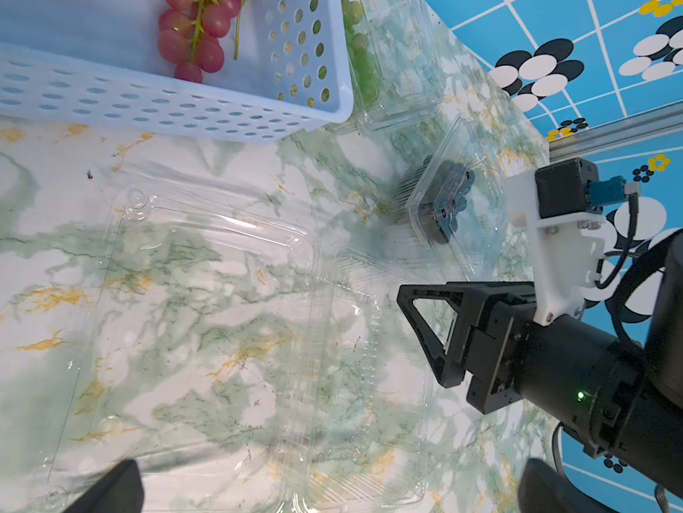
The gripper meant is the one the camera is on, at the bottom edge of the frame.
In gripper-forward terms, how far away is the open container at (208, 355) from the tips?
5.7in forward.

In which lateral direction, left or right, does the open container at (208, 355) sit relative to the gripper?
The open container at (208, 355)? left.

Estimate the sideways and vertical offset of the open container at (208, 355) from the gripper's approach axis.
It's 3.1in left and 3.3in down in the gripper's frame.

